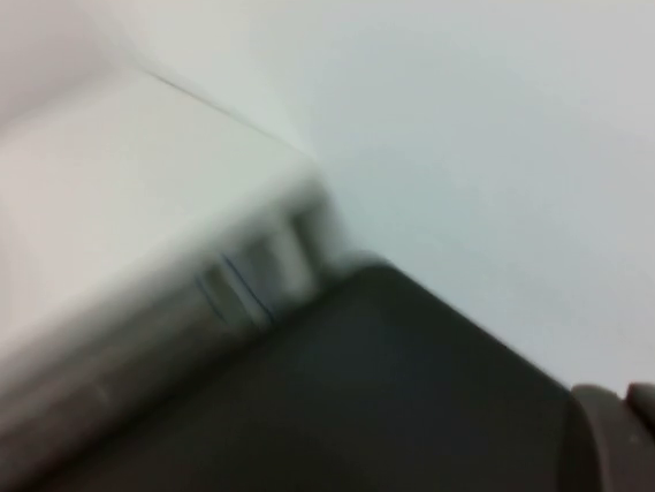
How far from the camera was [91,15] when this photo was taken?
52.14 inches

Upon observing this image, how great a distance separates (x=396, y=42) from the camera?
0.555 meters

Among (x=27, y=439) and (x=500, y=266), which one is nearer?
(x=500, y=266)

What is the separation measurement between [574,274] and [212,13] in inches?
21.21

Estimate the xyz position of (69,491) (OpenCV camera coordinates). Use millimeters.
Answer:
(-250, 239, 684)

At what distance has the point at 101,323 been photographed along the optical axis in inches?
30.77

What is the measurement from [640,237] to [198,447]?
1.479ft

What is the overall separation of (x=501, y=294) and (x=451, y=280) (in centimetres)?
7.5

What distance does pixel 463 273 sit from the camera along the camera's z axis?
682 mm

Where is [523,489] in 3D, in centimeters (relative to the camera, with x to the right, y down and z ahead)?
(15.7, 19.5, 56.2)

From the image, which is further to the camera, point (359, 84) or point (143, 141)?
point (143, 141)

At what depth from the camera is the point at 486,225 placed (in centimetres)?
59.8

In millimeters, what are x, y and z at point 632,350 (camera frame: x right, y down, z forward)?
(229, 79, 525)

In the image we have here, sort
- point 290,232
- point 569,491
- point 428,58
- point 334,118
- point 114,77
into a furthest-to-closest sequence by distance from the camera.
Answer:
point 114,77 → point 290,232 → point 334,118 → point 428,58 → point 569,491

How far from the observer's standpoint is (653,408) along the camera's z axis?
0.335 ft

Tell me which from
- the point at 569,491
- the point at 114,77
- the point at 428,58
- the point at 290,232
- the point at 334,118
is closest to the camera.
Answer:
the point at 569,491

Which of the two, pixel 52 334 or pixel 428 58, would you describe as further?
pixel 52 334

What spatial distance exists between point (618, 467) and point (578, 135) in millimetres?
393

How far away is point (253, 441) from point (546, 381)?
0.280m

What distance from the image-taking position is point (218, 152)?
0.983 metres

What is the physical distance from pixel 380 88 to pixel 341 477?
346mm

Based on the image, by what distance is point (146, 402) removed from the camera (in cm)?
76.5

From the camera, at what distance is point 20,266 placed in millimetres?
867
